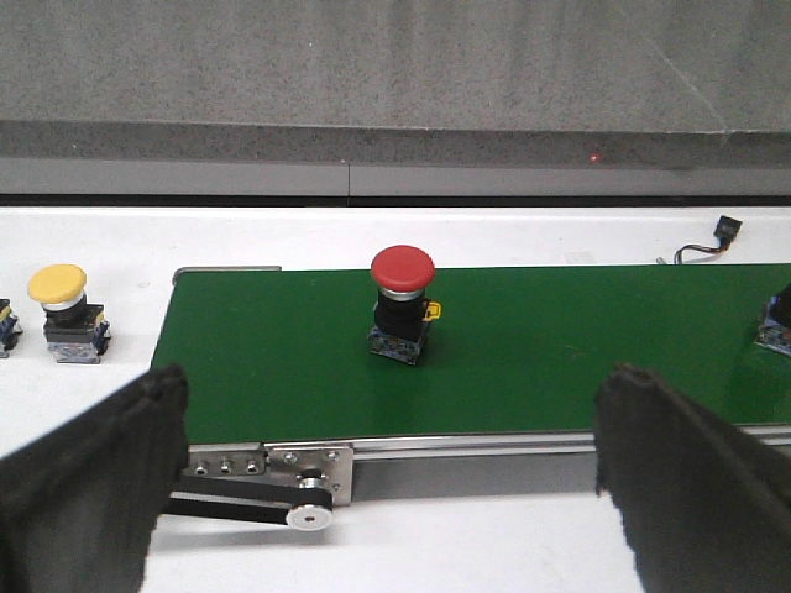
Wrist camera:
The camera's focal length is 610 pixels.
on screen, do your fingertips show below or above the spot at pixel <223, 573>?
The fingertips appear above the spot at pixel <223, 573> in the photo.

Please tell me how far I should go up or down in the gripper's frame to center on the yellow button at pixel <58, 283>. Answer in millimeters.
Go 88 mm down.

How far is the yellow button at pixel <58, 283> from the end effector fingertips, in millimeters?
Around 398 mm, I'd say.

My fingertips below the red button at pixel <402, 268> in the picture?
Yes.

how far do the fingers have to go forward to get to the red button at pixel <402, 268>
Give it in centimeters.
24.5 cm along the approach axis.

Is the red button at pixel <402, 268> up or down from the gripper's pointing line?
You'd move down.

